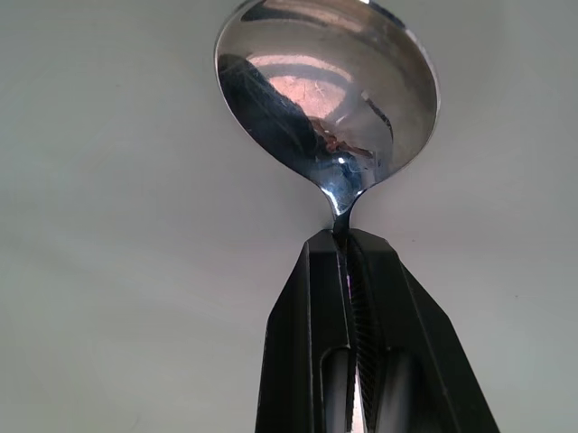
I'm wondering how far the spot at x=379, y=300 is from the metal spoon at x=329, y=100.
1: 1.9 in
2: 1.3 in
1
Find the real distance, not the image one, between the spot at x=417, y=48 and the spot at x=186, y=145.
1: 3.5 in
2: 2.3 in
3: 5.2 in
2
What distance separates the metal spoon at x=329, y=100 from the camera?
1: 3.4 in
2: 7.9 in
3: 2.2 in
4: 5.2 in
1
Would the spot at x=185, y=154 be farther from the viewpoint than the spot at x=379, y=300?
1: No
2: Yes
2
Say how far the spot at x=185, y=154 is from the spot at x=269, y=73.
1.2 in
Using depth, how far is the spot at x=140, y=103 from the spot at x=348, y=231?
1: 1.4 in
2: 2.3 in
2
